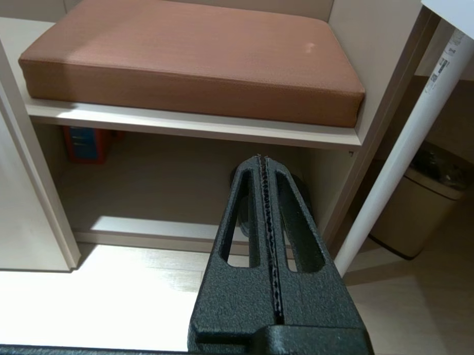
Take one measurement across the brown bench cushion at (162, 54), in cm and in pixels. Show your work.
True size ≈ 67.7 cm
Edges: (33, 42), (354, 72)
Apparent size = √((354 − 33)² + (72 − 42)²) = 322 px
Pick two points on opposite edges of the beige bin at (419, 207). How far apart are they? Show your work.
True size ≈ 33.1 cm
Edges: (393, 252), (452, 154)
Apparent size = √((452 − 393)² + (252 − 154)²) = 114 px
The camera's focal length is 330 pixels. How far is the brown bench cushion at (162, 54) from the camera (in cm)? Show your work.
Depth = focal length × true size ÷ apparent size = 330 × 67.7 ÷ 322 = 69.4 cm
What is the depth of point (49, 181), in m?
0.704
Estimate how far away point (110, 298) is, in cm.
84.7
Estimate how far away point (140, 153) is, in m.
1.141
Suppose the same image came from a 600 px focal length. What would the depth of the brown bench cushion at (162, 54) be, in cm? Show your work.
Depth = focal length × true size ÷ apparent size = 600 × 67.7 ÷ 322 = 126.1 cm
